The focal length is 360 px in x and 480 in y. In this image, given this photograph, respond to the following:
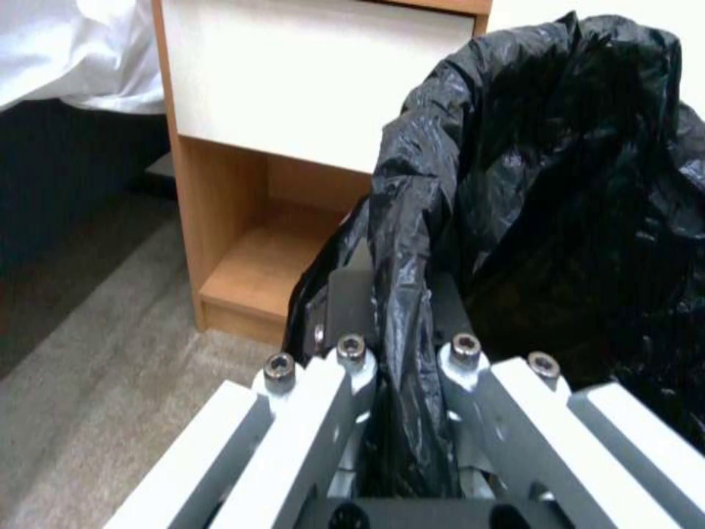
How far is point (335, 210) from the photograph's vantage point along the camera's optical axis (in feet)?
2.76

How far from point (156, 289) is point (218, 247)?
0.554 feet

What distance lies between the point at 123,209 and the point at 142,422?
53.8 centimetres

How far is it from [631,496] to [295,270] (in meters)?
0.64

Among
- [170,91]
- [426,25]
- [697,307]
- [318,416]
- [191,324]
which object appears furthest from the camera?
[191,324]

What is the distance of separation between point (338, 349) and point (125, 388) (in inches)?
23.23

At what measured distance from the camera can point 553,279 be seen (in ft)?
0.65

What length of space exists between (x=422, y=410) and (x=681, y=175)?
16.7 cm

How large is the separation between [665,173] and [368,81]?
0.30m

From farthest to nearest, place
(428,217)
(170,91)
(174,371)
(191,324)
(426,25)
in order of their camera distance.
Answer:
(191,324), (174,371), (170,91), (426,25), (428,217)

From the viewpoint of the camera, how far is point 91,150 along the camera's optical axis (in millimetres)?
495

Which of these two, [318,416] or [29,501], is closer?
[318,416]

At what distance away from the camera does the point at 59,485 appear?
44.9 cm

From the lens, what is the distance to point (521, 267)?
0.20m

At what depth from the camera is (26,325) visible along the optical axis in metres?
0.61

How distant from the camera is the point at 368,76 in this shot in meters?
0.41

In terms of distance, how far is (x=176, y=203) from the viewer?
93.6cm

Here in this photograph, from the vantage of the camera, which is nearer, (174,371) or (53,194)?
(53,194)

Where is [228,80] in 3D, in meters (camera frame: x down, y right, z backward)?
(-0.172, -0.153, -0.446)

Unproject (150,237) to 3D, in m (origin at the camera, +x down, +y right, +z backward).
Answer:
(-0.045, -0.464, -0.824)

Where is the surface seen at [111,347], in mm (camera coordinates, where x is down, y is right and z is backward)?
(107, -404, -600)

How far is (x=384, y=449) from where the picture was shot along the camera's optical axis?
0.09 metres

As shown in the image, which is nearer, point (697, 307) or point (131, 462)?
point (697, 307)
